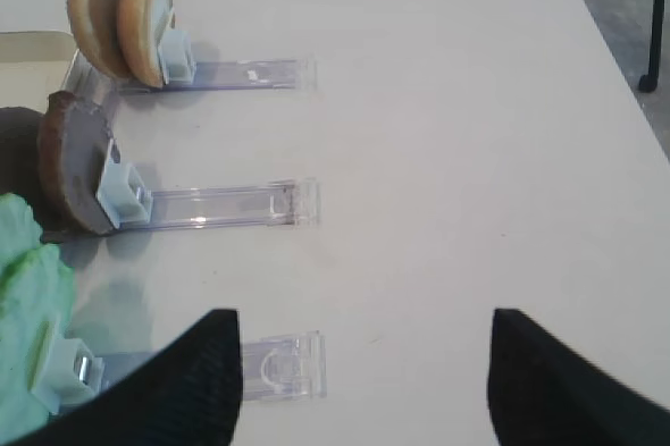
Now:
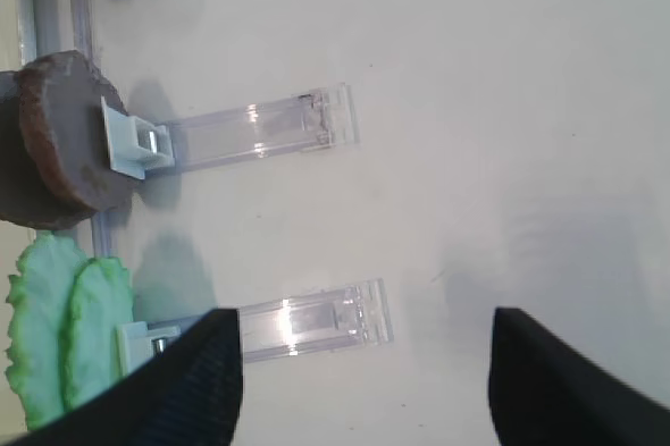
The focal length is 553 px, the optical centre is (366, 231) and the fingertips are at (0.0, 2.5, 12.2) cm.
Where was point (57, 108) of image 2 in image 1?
[74, 125]
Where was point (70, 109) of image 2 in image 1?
[83, 135]
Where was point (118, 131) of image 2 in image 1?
[113, 173]
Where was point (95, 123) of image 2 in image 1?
[97, 159]
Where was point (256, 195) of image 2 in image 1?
[217, 255]
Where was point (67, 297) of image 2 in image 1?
[18, 256]
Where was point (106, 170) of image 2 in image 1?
[91, 195]
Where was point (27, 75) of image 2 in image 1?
[63, 93]
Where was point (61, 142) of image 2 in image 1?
[68, 145]
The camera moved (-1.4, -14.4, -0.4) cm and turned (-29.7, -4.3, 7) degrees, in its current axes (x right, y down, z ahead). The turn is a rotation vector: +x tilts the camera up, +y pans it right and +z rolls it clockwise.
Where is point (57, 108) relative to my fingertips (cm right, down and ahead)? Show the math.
In image 1: (74, 125)
Lens distortion: small
With the camera's turn undone = (74, 125) rotated by (29.7, 4.3, -7) degrees = (26, -178)
Shift in y = -178 - 108 = -286 px
Pixels from centre = -178 - 231 = -409 px
Depth = (focal length * move down - pixels from centre * move ahead) / shift = (553 * (-14.4) - (-409) * (-0.4)) / (-286) = (-7963.2 - 163.6) / (-286) = -8126.8 / (-286) = 28.4 cm
Right of the camera ~ -15.7 cm
Down from the camera ~ -6.3 cm
Offset = (right, down, depth) - fingertips = (-15.7, -6.3, 28.4) - (0.0, 2.5, 12.2) = (-15.7, -8.8, 16.2) cm
Between the fingers? no
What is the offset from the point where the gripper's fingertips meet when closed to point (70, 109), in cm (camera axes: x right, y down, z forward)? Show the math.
In image 1: (83, 135)
Lens distortion: small
With the camera's turn undone = (83, 135) rotated by (29.7, 4.3, -7) degrees = (41, -166)
Shift in y = -166 - 109 = -275 px
Pixels from centre = -166 - 231 = -397 px
Depth = (focal length * move down - pixels from centre * move ahead) / shift = (553 * (-14.4) - (-397) * (-0.4)) / (-275) = (-7963.2 - 158.8) / (-275) = -8122 / (-275) = 29.5 cm
Right of the camera ~ -15.6 cm
Down from the camera ~ -6.4 cm
Offset = (right, down, depth) - fingertips = (-15.6, -6.4, 29.5) - (0.0, 2.5, 12.2) = (-15.6, -8.9, 17.3) cm
Between the fingers? no
